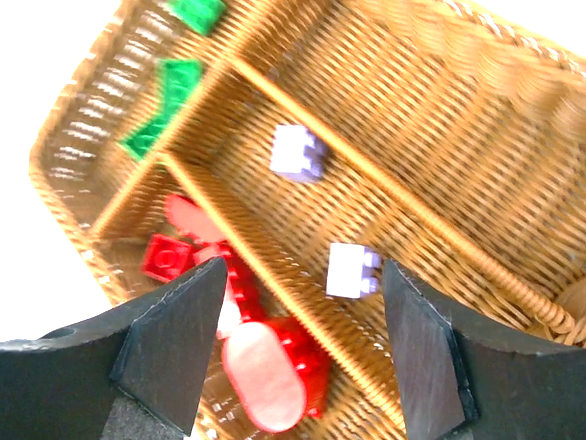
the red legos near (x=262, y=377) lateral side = left
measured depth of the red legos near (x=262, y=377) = 21 cm
